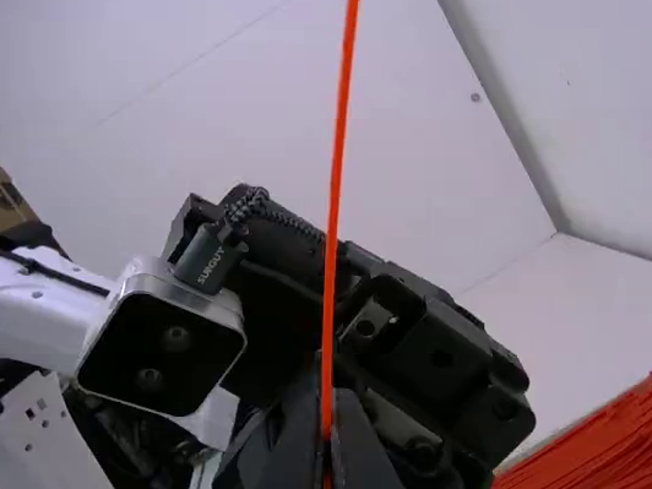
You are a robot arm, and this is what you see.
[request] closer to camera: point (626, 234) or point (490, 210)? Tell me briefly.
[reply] Point (626, 234), I think.
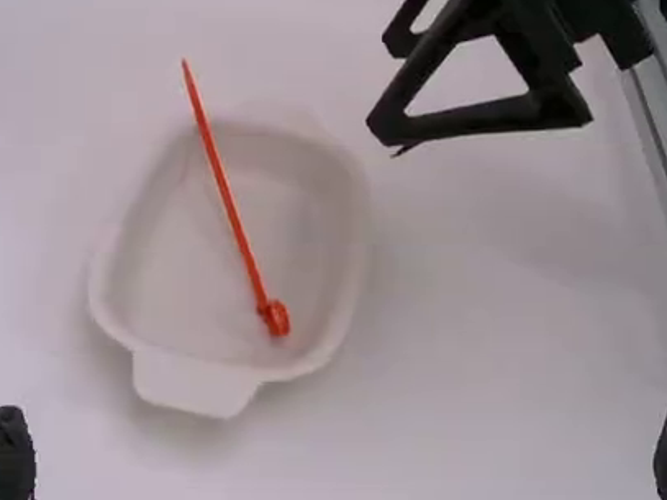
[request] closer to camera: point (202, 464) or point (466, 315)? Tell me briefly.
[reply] Point (202, 464), I think.
